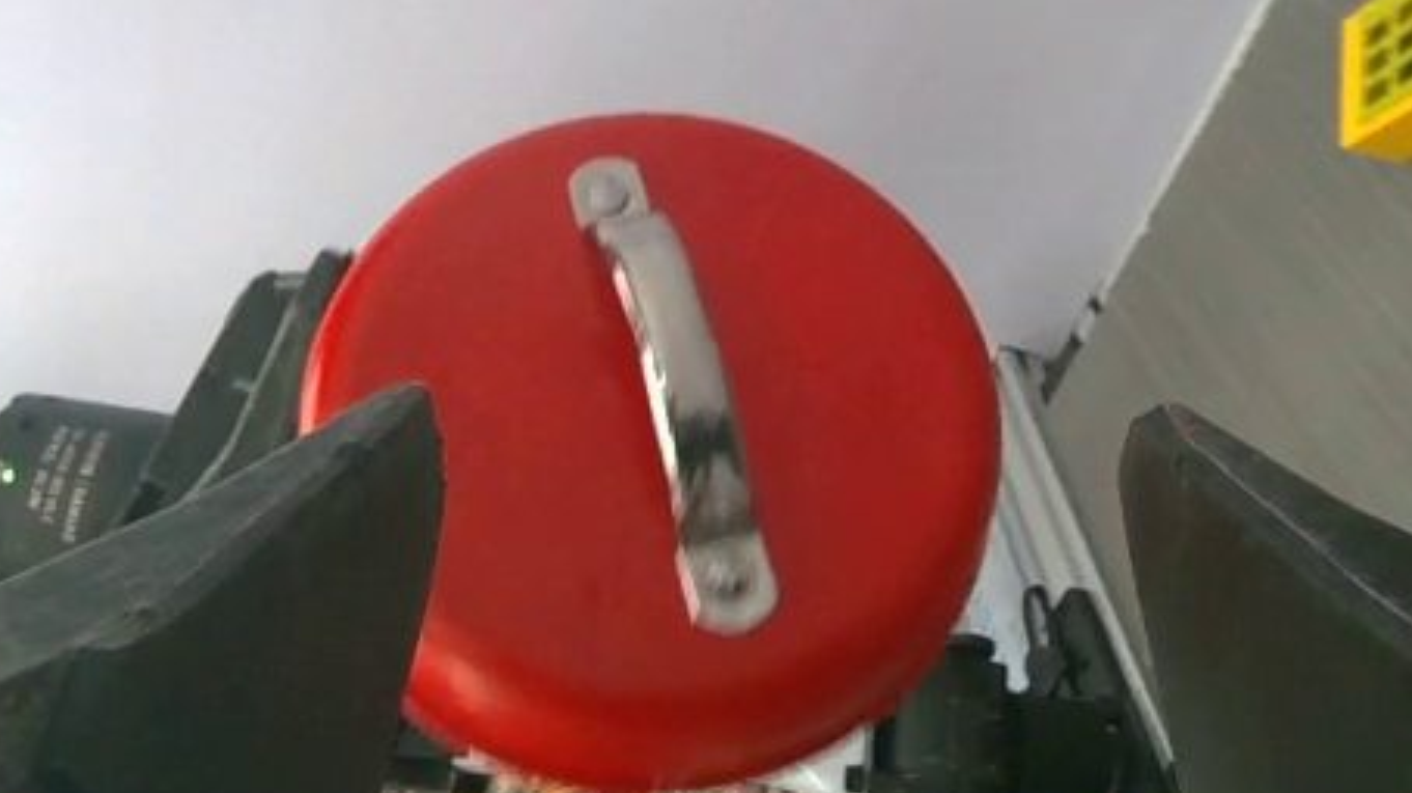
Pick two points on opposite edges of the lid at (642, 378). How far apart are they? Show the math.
Actual span ≈ 10.4 cm
Endpoints: (554, 128), (781, 767)
Span in the image = √((781 − 554)² + (767 − 128)²) = 678 px
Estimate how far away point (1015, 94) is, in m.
0.837
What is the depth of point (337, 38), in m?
0.765
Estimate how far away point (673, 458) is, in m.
0.184
